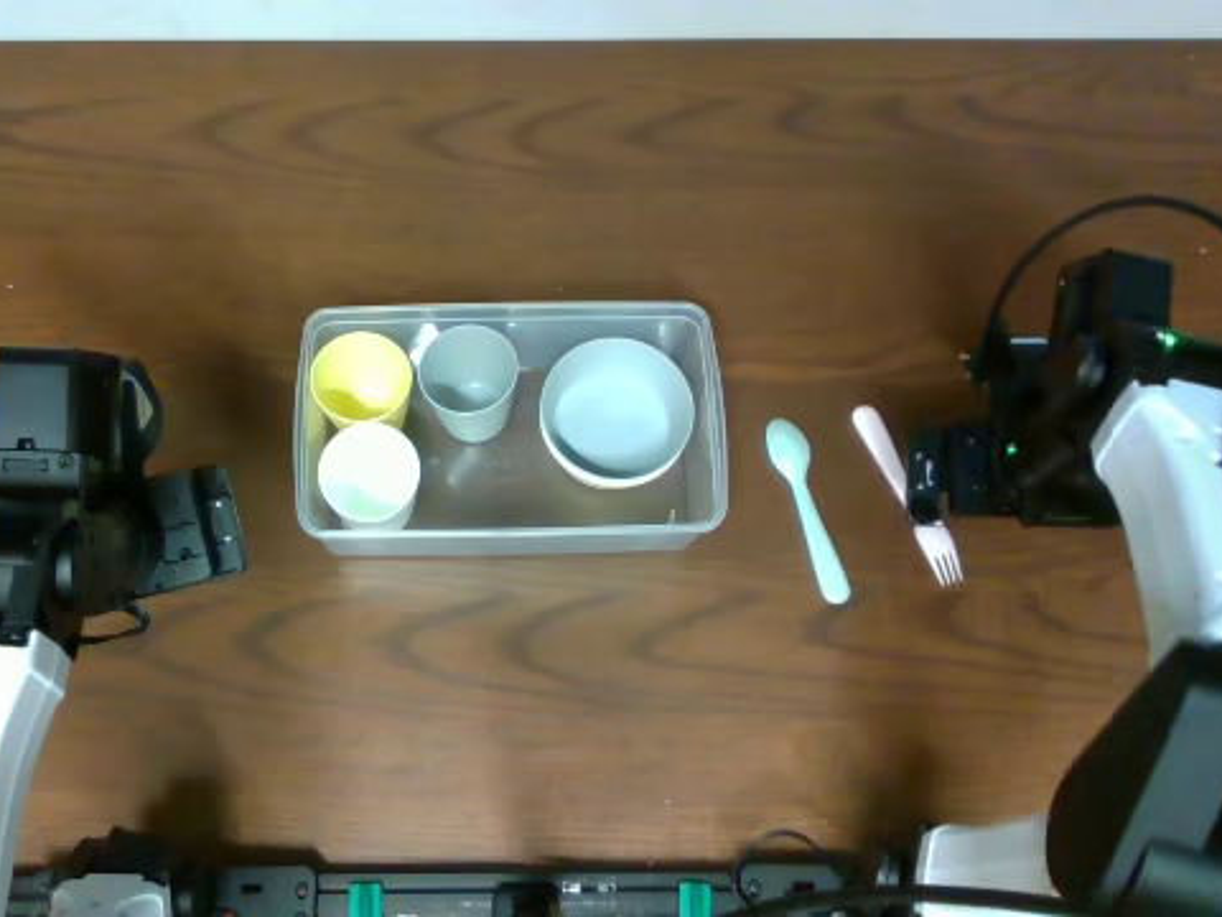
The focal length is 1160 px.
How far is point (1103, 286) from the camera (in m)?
0.661
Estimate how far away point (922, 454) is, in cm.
78.4
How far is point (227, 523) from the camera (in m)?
0.668
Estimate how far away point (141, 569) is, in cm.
61.2
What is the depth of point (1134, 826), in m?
0.439
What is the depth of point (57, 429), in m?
0.528
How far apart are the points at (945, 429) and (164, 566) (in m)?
0.511
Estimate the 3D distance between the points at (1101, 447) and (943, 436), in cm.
20.4
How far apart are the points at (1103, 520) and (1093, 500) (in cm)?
1.5
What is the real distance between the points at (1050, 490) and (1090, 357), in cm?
13.7
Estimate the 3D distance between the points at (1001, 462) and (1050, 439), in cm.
6.8
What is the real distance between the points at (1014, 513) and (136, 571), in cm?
54.5
